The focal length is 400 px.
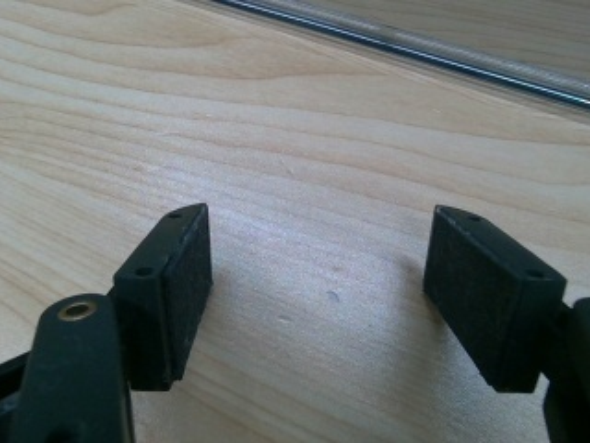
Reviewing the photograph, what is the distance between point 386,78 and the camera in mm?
144

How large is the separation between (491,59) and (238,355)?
0.137 meters

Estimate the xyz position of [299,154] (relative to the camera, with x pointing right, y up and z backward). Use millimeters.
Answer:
(1, 21, -127)

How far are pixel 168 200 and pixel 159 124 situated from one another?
1.20 inches

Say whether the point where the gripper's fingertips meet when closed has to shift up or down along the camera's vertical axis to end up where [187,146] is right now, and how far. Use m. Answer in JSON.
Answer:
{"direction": "up", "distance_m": 0.030}

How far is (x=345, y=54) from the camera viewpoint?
0.150 metres

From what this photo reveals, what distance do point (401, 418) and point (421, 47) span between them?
0.423 ft

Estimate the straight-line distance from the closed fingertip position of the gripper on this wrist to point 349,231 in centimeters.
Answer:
1.0

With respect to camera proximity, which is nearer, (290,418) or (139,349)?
(139,349)

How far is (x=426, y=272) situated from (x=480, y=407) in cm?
3.3

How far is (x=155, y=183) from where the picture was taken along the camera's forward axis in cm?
12.1

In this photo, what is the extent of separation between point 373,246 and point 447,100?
0.210ft

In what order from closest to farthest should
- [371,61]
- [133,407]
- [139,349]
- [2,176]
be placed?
1. [139,349]
2. [133,407]
3. [2,176]
4. [371,61]

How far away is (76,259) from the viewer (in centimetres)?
10.8

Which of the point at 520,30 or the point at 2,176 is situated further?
the point at 520,30

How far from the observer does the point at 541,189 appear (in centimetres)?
12.2

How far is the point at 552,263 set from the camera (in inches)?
4.37

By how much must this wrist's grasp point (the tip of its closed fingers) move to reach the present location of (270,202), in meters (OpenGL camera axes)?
(-0.014, 0.012, -0.006)

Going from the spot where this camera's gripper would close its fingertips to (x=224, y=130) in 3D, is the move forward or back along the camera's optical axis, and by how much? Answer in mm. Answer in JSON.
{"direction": "forward", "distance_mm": 19}

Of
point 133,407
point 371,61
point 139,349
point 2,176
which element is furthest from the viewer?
point 371,61

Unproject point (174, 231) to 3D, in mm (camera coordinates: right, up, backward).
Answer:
(-22, -2, -73)

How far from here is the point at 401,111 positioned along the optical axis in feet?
0.448

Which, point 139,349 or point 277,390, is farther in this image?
point 277,390

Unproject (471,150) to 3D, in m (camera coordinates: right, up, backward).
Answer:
(0.056, 0.023, -0.129)

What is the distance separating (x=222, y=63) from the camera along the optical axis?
0.147 meters

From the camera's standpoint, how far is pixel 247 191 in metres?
0.120

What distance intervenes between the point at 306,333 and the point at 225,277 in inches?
1.01
